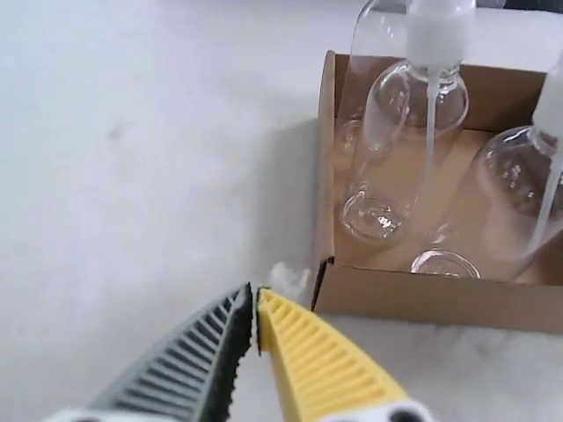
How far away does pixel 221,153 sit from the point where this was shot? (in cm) 31.9 cm
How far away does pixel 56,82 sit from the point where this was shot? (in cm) 36.3 cm
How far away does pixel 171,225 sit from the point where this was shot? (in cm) 28.0 cm
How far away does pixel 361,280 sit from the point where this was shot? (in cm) 21.6 cm
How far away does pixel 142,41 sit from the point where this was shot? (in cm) 40.1 cm
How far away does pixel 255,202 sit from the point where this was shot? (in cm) 29.4 cm
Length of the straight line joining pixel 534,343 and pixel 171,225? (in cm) 24.5 cm
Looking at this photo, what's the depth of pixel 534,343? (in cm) 24.3 cm
